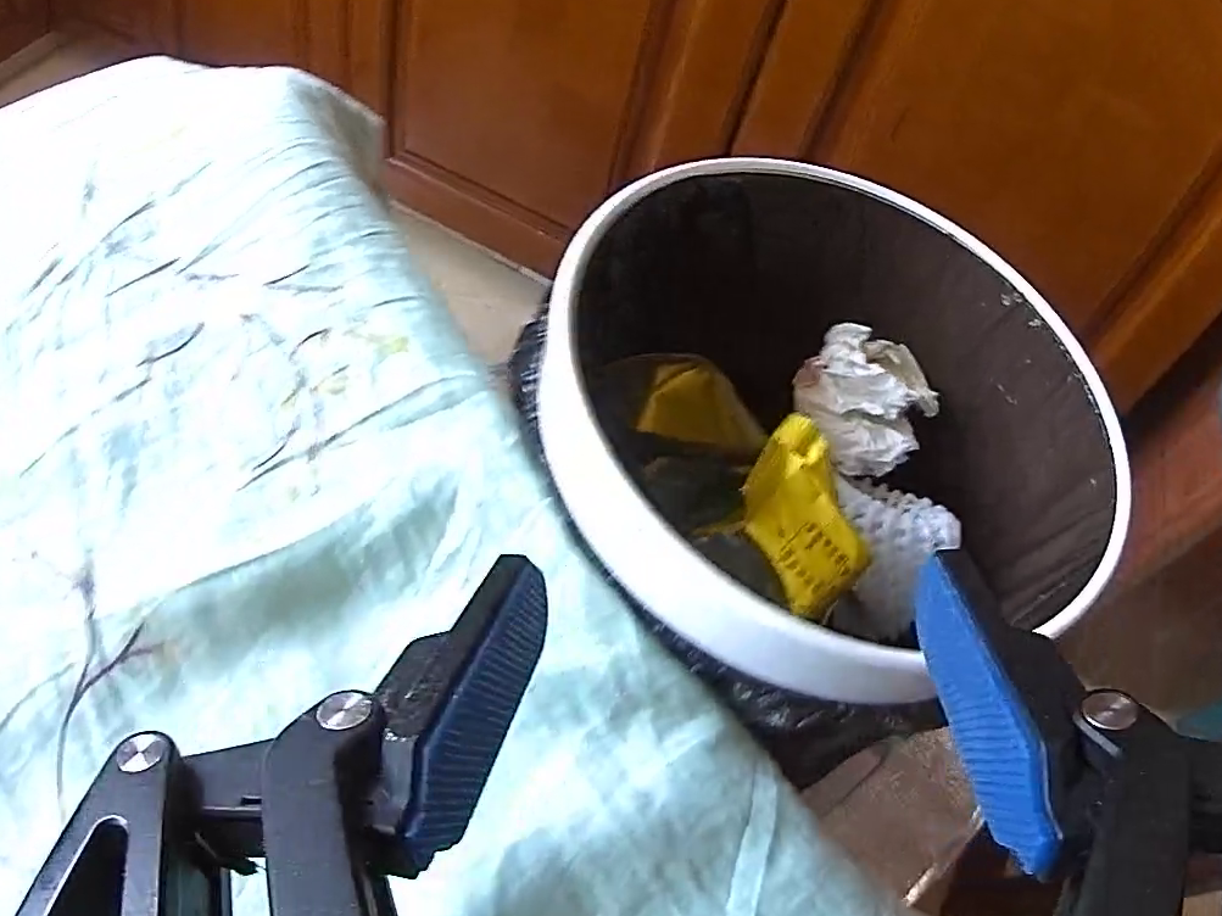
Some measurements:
Of the right or left border of the picture, which does the pale green floral cloth at pixel (140,426) sit nearer to?
=> left
Is the pale green floral cloth at pixel (140,426) farther from the right or left edge of the photo?
=> right
